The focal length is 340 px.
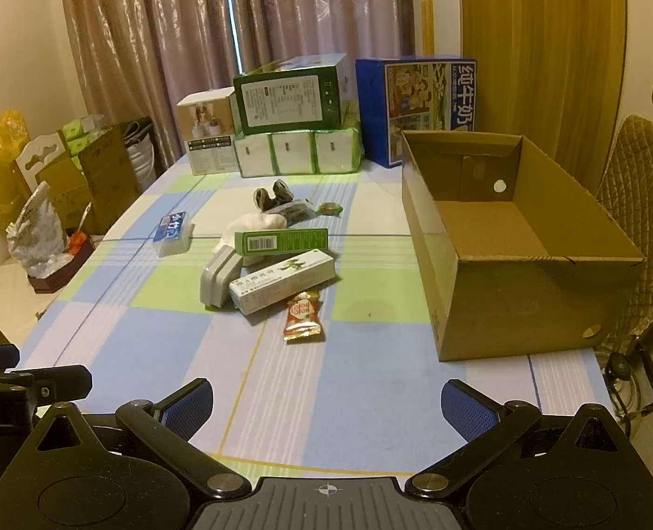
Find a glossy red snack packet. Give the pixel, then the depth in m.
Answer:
(302, 315), 0.383 m

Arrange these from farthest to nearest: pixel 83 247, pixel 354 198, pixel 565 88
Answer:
1. pixel 83 247
2. pixel 565 88
3. pixel 354 198

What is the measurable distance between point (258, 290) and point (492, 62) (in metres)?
0.780

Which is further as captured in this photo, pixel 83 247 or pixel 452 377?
pixel 83 247

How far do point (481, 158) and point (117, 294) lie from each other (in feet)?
2.033

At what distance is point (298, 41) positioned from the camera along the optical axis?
4.574 feet

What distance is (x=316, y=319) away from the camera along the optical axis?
0.380 meters

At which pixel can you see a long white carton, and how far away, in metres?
(281, 281), 0.400 metres

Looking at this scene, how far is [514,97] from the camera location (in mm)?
734

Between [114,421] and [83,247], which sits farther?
[83,247]

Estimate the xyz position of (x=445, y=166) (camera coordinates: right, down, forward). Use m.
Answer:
(0.194, -0.164, 0.538)

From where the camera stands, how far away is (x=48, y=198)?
3.331 ft

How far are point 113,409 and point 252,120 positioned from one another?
568mm

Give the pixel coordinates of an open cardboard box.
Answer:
(506,255)

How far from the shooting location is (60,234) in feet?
3.469

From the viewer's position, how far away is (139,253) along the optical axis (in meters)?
0.554

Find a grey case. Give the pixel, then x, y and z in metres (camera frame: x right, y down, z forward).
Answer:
(216,277), at (-0.127, 0.013, 0.393)

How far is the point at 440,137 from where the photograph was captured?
1.667 feet

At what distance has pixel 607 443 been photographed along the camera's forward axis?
0.183ft

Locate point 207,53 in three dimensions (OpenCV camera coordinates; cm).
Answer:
(-57.1, -104.4, 141.4)

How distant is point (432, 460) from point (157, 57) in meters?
1.944
